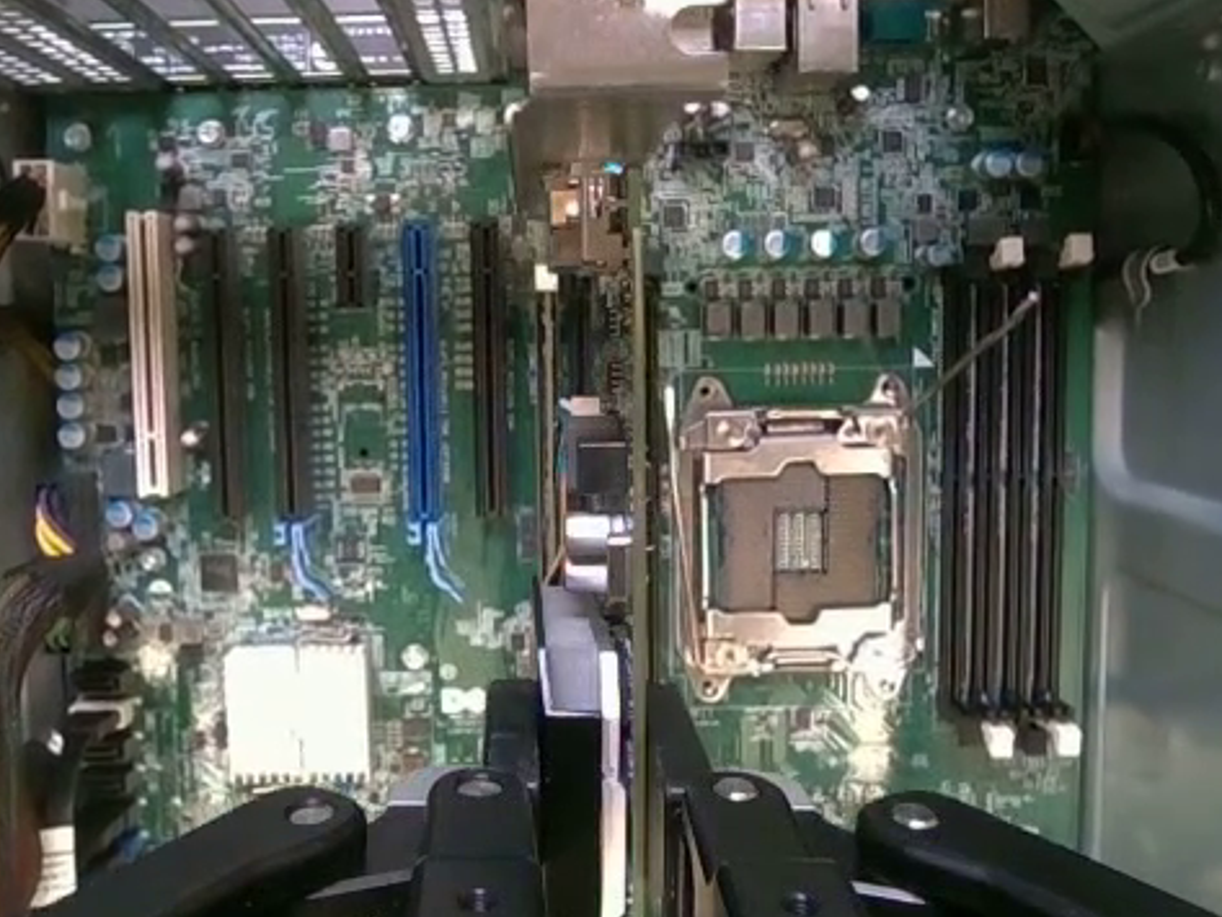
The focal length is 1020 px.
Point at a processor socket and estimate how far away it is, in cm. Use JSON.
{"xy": [797, 507], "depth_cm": 31.4}
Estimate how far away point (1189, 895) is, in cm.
27.3
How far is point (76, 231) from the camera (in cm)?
30.6
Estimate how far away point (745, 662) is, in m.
0.318
